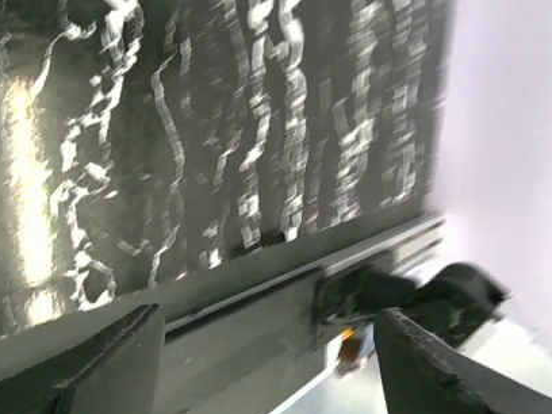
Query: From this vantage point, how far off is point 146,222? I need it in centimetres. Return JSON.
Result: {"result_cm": 32.7}
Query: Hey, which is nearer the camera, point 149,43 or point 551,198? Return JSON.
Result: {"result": "point 149,43"}
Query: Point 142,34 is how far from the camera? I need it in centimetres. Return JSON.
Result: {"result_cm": 30.6}
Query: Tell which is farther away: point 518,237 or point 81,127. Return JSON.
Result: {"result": "point 518,237"}
